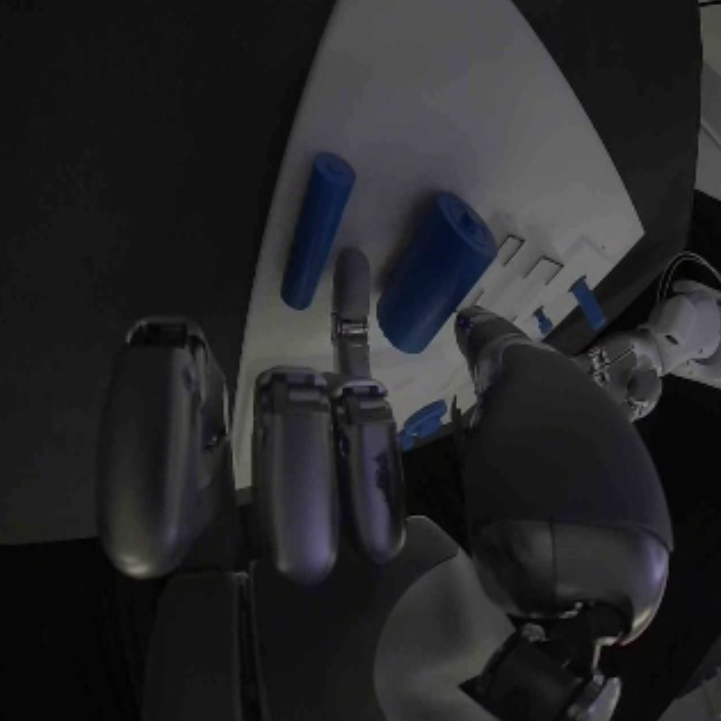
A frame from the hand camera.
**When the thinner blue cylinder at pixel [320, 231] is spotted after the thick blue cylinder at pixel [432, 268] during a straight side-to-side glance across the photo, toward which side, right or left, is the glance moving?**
left

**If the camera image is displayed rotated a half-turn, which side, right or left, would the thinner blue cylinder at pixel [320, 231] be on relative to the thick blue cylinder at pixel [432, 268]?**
right

